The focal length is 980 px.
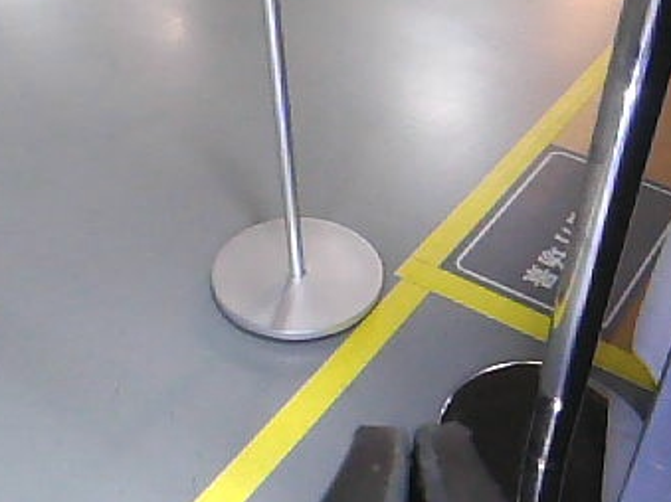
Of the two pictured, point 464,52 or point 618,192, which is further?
point 464,52

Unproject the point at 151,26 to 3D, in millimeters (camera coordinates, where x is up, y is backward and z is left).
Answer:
(514, -2292, 418)

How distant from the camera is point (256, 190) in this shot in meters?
1.809

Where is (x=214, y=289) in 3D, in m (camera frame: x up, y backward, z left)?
(-0.061, -1.568, 0.190)

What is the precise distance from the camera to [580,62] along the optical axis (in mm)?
2145

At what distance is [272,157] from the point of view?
189.1cm

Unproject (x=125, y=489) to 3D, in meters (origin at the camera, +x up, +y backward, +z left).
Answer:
(-0.315, -1.326, 0.275)

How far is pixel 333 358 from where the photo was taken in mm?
1484

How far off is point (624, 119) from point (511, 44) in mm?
1340

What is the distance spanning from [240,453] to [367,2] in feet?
4.488

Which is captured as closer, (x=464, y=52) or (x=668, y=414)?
(x=668, y=414)

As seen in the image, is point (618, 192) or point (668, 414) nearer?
point (668, 414)

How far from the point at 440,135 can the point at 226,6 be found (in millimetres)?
720

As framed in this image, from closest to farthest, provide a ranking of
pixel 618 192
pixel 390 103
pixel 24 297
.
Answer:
pixel 618 192, pixel 24 297, pixel 390 103

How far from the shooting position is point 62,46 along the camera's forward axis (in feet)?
7.315

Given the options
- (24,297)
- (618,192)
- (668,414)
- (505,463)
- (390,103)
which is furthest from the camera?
(390,103)

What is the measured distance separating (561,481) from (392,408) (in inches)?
10.56

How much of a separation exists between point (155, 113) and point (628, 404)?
1109 millimetres

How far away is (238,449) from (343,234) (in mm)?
442

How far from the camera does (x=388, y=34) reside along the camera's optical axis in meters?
2.261

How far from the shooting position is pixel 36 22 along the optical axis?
2311 mm

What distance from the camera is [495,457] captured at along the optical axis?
130.3 cm

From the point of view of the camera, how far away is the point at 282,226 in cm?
167.0
